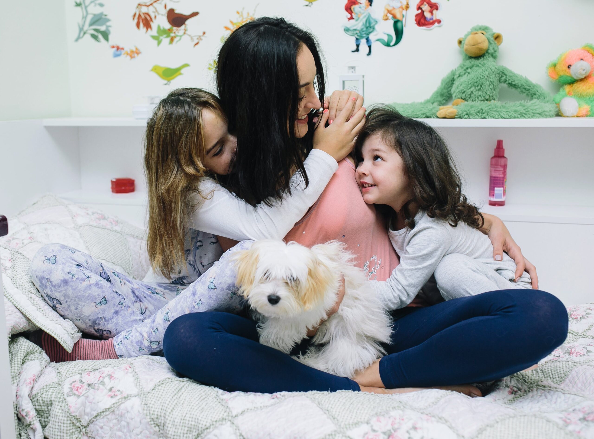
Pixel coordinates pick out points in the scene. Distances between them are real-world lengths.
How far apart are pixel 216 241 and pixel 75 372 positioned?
1.43 ft

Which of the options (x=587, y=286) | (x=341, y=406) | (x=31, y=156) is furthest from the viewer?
(x=31, y=156)

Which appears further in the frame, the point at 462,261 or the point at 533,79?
the point at 533,79

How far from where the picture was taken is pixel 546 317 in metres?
0.85

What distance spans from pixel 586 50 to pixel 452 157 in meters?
0.55

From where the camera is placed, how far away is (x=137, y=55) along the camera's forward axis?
75.5 inches

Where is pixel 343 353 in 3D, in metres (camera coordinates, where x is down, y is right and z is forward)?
(0.26, 0.09, 0.94)

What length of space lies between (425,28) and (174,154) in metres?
1.03

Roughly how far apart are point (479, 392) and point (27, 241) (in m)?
1.22

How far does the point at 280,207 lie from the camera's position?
1.06 meters

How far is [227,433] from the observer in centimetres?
80

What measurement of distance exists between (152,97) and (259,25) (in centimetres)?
88

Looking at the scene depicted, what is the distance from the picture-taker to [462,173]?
1.68m

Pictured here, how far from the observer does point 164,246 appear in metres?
1.10

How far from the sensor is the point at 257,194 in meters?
1.06

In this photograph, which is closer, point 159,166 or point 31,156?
point 159,166

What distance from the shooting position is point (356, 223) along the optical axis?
1095 millimetres

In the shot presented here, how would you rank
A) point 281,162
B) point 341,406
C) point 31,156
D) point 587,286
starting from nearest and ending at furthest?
point 341,406 → point 281,162 → point 587,286 → point 31,156

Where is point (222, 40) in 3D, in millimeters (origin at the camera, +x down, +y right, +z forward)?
(-676, -282, 1799)

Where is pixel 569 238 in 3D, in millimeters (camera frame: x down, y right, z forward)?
(59, 859, 1499)

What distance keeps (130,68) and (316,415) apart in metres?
1.64

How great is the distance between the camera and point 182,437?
32.5 inches

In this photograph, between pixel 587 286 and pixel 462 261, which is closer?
pixel 462 261
